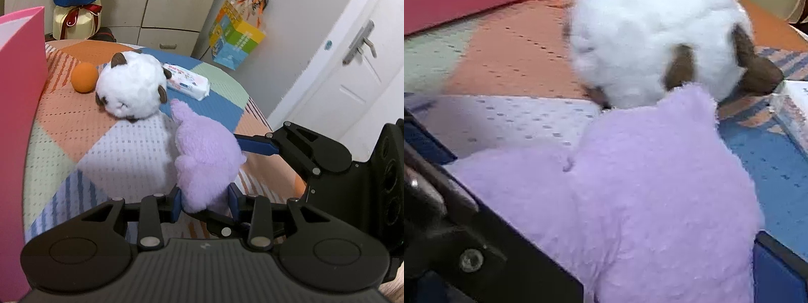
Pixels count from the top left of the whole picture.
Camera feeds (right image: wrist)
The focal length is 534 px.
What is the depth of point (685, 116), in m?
0.149
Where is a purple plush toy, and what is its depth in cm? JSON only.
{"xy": [657, 204], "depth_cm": 12.6}
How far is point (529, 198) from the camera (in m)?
0.118
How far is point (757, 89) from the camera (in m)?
0.286
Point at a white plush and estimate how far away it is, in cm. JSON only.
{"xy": [657, 40], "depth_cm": 20.9}
